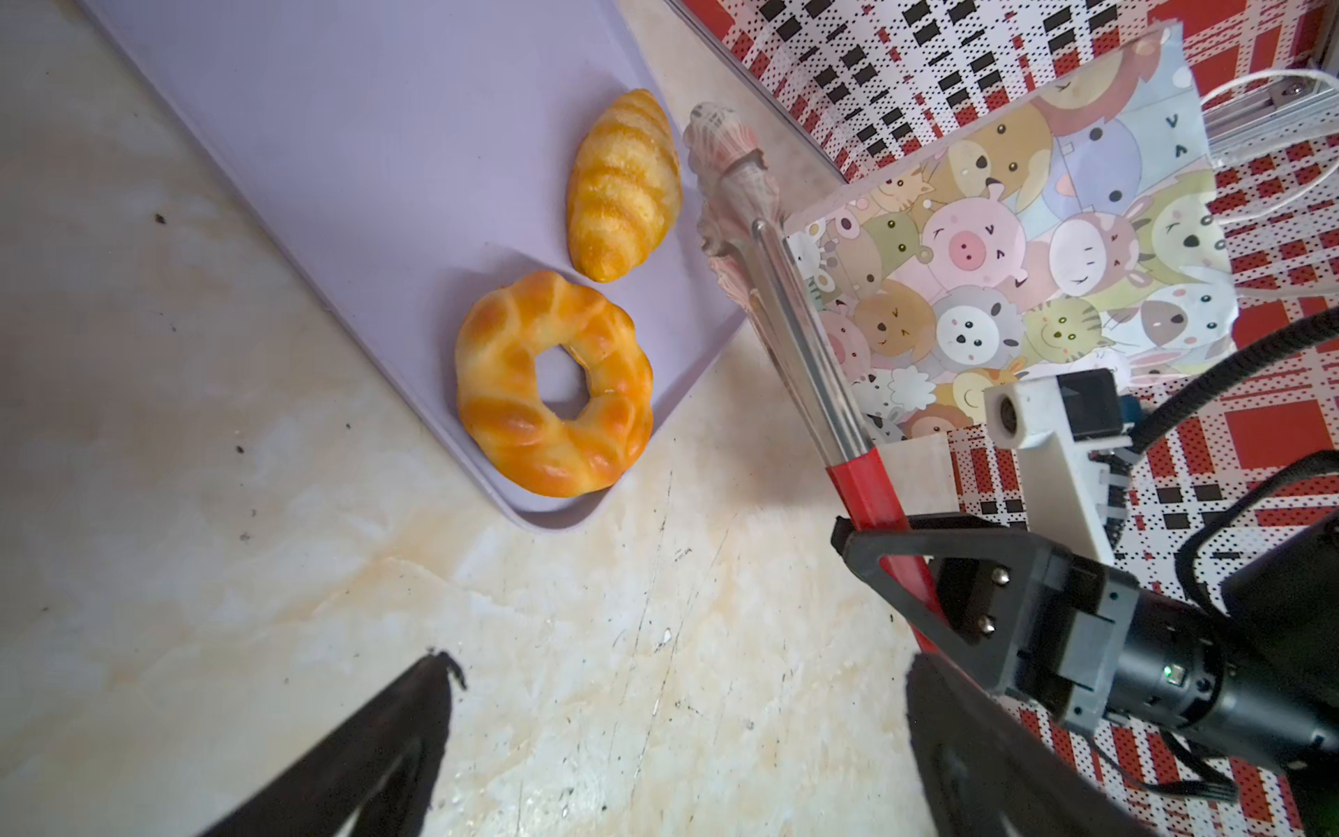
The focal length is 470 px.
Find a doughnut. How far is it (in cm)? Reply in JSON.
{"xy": [560, 457], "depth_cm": 21.1}
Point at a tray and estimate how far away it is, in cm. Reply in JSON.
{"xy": [392, 123], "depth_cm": 21.3}
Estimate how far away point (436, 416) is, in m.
0.203
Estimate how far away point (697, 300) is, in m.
0.346
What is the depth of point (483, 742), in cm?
19.4
